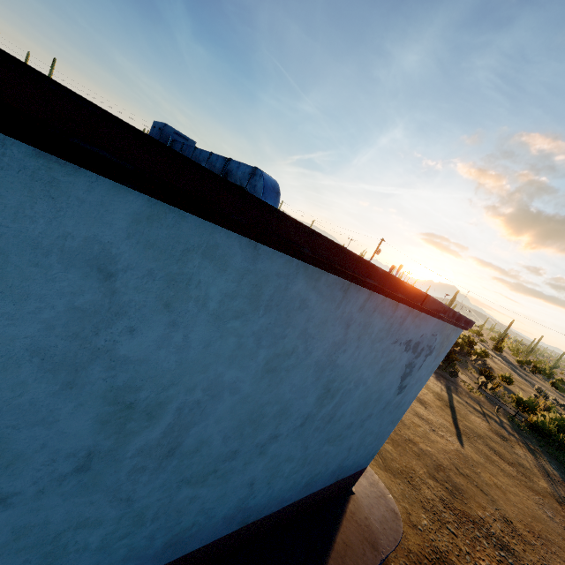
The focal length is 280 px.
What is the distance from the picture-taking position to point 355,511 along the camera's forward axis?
21.4ft

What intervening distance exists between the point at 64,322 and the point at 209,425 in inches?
65.5

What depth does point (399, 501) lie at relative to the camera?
7551 mm

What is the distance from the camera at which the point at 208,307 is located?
2031 mm

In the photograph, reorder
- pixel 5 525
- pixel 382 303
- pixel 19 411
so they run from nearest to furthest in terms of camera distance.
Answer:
pixel 19 411 → pixel 5 525 → pixel 382 303

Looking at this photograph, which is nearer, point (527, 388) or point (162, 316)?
point (162, 316)

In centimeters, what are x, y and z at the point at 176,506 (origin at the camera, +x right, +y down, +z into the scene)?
(-111, 234, 296)

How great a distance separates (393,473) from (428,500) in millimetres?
1079

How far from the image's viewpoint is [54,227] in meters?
1.32

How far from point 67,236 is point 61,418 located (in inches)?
47.4

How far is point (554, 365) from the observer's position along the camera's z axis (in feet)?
247

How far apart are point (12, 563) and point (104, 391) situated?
62.8 inches

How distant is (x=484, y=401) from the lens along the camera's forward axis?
73.2 ft

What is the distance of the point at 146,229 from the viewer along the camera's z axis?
155cm

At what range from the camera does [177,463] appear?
264 centimetres

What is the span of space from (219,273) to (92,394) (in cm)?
112

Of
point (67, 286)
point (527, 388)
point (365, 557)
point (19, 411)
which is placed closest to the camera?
point (67, 286)

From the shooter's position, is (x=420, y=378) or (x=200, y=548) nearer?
(x=200, y=548)

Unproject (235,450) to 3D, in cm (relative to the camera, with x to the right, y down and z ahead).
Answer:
(-52, 186, 312)

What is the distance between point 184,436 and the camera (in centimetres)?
253

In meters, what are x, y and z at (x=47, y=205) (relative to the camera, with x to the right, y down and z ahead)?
(-1.06, -0.35, 1.27)

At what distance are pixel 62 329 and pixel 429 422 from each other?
1581cm

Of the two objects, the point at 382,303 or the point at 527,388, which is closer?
the point at 382,303
